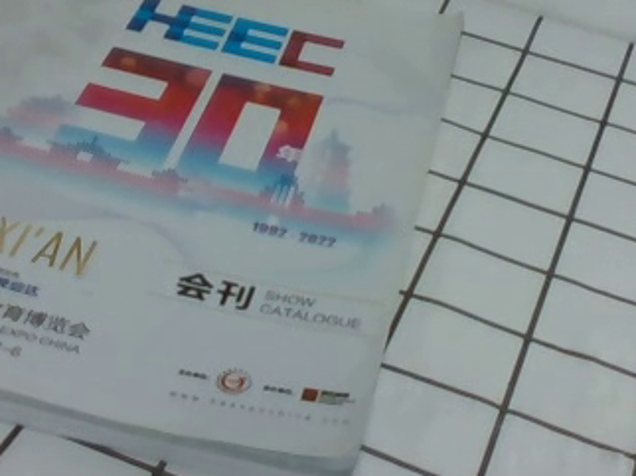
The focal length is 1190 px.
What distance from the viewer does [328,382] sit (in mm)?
405

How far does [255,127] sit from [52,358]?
0.517 ft

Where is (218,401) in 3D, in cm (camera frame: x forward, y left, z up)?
(39.6, 3.3, -5.4)

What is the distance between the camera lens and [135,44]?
0.55 meters

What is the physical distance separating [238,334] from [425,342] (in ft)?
0.24

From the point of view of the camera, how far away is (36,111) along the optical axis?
50.1 centimetres

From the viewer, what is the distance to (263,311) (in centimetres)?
43.1

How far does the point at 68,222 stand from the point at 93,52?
0.377 ft

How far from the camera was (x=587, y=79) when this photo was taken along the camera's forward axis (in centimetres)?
59.8

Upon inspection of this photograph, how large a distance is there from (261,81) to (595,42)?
0.19 m

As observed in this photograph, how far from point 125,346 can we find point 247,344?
0.138 ft

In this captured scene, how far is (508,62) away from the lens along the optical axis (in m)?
0.60

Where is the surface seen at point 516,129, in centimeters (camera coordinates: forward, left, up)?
(55.9, -9.2, 5.1)

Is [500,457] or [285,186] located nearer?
[500,457]

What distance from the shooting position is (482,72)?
1.935ft

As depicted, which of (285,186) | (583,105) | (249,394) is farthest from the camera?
(583,105)

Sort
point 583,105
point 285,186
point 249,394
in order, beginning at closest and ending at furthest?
point 249,394
point 285,186
point 583,105

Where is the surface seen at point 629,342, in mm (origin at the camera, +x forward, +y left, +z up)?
(467, -121, -41)

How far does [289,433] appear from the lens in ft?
1.27

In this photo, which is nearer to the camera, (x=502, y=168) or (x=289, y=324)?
(x=289, y=324)

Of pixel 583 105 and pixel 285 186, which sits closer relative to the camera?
pixel 285 186

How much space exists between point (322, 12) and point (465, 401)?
9.50 inches

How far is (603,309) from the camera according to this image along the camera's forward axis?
0.48 m
